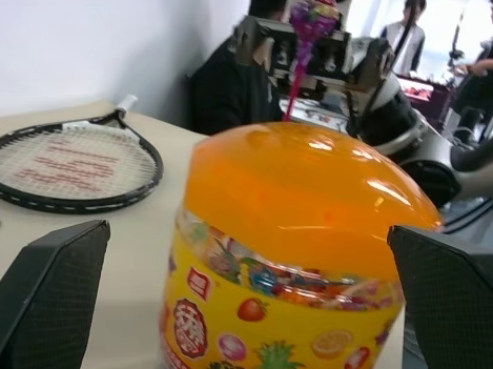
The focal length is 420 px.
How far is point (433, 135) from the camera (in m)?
0.41
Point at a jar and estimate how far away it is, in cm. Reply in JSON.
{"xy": [291, 272], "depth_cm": 17.9}
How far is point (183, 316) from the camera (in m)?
0.22
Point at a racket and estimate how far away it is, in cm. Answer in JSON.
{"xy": [70, 165], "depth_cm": 62.5}
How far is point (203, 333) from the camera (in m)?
0.21
